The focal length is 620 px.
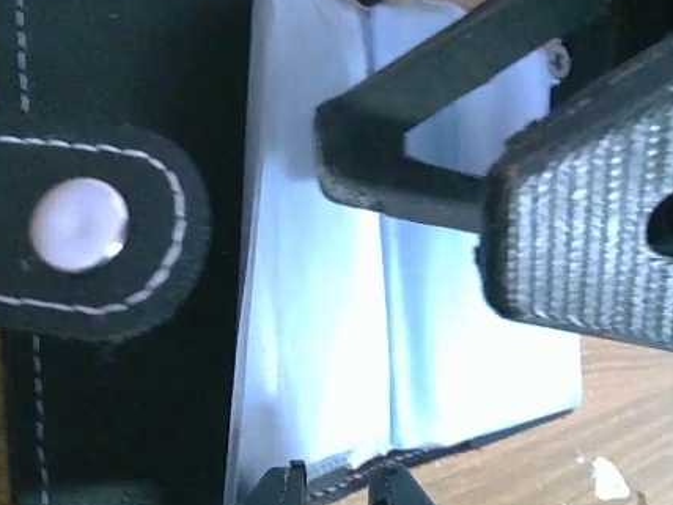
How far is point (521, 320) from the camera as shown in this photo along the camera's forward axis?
5.9 centimetres

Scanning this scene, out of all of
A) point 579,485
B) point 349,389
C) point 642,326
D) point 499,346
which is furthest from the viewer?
point 579,485

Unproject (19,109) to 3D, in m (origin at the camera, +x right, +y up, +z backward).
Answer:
(-0.044, 0.020, -0.086)

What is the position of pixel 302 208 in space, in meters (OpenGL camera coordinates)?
(-0.006, 0.008, -0.116)

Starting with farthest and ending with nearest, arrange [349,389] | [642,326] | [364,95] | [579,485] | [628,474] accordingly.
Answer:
[628,474] > [579,485] > [349,389] > [364,95] > [642,326]

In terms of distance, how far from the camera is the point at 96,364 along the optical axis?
3.58 inches

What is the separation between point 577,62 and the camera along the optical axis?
122mm

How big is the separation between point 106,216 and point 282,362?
2.19 inches

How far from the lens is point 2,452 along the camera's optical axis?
8.3 centimetres

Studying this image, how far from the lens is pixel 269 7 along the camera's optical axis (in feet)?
0.379

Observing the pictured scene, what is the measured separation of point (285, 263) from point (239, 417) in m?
0.028

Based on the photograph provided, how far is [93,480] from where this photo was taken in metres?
0.088

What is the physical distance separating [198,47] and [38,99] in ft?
0.098

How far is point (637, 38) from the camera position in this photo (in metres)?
0.116

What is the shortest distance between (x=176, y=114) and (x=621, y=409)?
0.612 feet

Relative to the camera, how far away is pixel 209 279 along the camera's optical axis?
10.5 cm

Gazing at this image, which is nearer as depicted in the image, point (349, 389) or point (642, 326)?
point (642, 326)

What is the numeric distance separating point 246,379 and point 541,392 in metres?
0.087

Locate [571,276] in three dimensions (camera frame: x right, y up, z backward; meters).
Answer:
(0.022, -0.002, -0.057)

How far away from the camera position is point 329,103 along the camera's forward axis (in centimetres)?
9.8

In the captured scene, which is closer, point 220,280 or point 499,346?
point 220,280

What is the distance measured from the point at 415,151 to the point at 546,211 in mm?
82

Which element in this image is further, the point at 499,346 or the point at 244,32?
the point at 499,346
